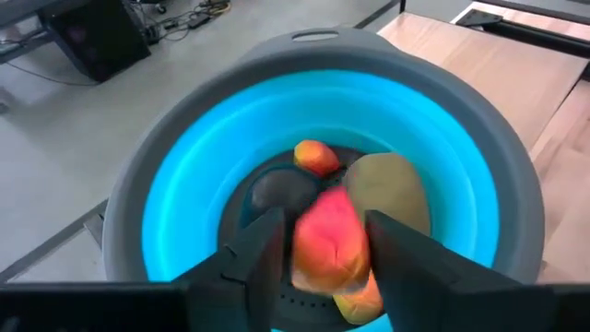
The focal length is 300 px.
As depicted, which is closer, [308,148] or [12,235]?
[308,148]

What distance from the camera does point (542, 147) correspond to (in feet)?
1.302

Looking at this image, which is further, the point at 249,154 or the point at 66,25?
the point at 66,25

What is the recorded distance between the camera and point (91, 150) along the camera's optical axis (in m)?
1.747

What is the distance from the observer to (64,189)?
5.224 feet

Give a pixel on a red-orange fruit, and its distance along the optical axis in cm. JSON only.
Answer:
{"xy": [328, 244], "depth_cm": 9.1}

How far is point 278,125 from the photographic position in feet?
0.744

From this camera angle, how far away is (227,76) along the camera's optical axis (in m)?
0.199

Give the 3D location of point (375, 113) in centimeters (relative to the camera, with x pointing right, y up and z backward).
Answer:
(5.4, 3.8, -20.7)

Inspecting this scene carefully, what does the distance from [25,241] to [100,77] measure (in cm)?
127.2

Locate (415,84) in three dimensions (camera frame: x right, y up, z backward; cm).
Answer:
(7.2, 5.2, -18.3)

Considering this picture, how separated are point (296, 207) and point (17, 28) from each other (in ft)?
10.415

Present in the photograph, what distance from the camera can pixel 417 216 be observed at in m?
0.161

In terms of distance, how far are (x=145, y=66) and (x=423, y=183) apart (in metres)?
2.481

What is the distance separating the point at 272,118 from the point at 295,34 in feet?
0.205

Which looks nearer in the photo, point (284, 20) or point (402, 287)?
point (402, 287)

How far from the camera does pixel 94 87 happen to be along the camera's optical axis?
2.139 m

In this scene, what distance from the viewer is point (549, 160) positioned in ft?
1.257
